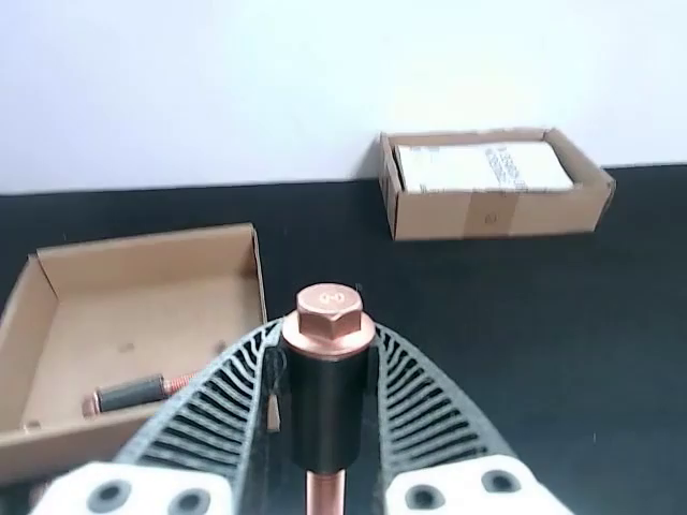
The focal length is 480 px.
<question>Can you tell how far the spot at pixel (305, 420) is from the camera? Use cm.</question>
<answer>roughly 12.2 cm</answer>
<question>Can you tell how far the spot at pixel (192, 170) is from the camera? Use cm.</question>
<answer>roughly 49.5 cm</answer>
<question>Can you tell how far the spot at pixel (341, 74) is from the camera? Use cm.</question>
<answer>roughly 44.7 cm</answer>
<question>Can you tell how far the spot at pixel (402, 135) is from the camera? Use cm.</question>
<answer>roughly 48.0 cm</answer>
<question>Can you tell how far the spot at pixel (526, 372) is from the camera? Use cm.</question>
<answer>roughly 32.6 cm</answer>
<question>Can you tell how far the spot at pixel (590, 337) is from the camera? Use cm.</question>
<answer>roughly 35.3 cm</answer>
